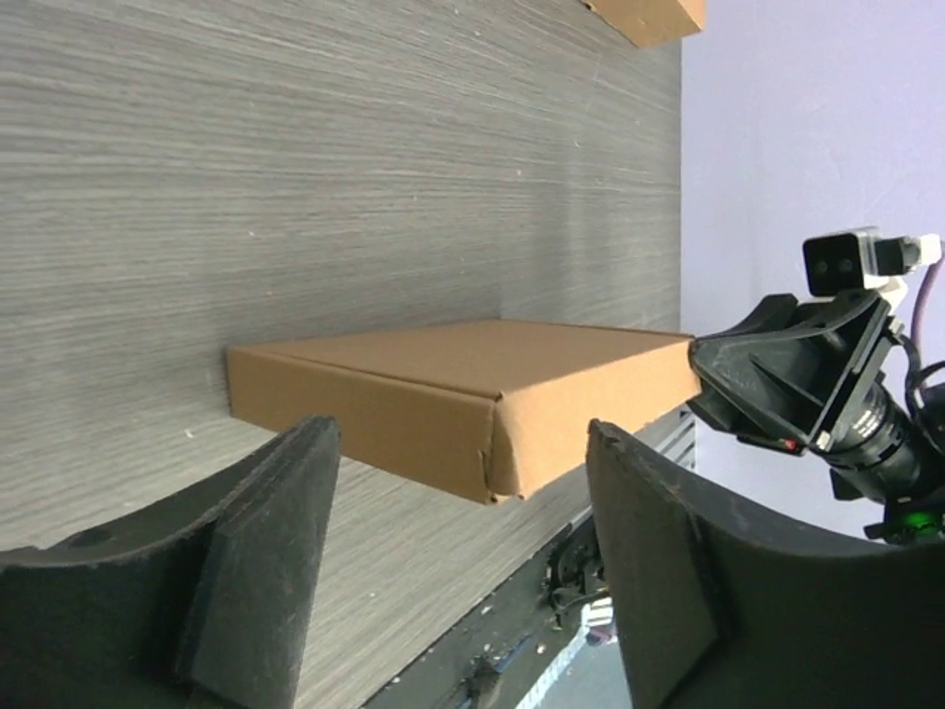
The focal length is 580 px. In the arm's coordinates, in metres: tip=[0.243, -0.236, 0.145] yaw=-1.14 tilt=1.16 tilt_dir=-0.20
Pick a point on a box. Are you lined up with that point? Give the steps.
Box: pixel (477, 409)
Spot straight below the gripper: (192, 396)
Error right in the image ≈ 0.014 m
Error up in the image ≈ 0.004 m
Image right, in the arm's axes = (cos(yaw), sin(yaw)) = (cos(-1.14), sin(-1.14)) = (0.418, -0.909)
Image up, in the arm's axes = (-sin(yaw), cos(yaw)) = (0.909, 0.418)
Move = error right × image right + error up × image up = 0.014 × (0.418, -0.909) + 0.004 × (0.909, 0.418) = (0.009, -0.011) m
New position = tip + move = (0.243, -0.236) + (0.009, -0.011) = (0.252, -0.247) m
Distance to move = √(0.009² + (-0.011)²) = 0.014 m
Lined up (within 0.02 m)? 0.014 < 0.02, so yes
